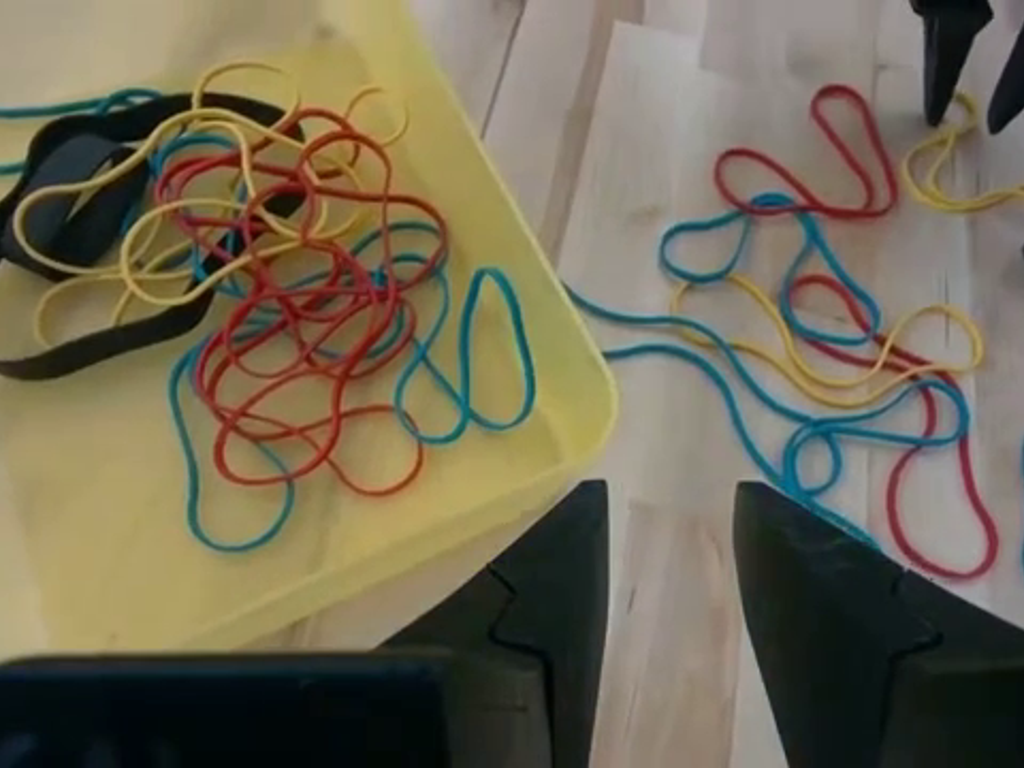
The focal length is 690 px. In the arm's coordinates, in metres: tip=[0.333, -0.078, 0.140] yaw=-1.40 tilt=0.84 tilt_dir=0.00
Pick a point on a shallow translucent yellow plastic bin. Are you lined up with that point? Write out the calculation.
Shallow translucent yellow plastic bin: at (67, 566)
Going straight down, the gripper lands at: (572, 630)
Error right in the image ≈ -0.158 m
Error up in the image ≈ 0.015 m
Image right, in the arm's axes = (cos(yaw), sin(yaw)) = (cos(-1.40), sin(-1.40)) = (0.170, -0.985)
Image up, in the arm's axes = (-sin(yaw), cos(yaw)) = (0.985, 0.170)
Move = error right × image right + error up × image up = -0.158 × (0.170, -0.985) + 0.015 × (0.985, 0.170) = (-0.012, 0.158) m
New position = tip + move = (0.333, -0.078) + (-0.012, 0.158) = (0.321, 0.080) m
Length of the move = √((-0.012)² + 0.158²) = 0.158 m
Lined up (within 0.02 m)? 0.158 ≥ 0.02, so no
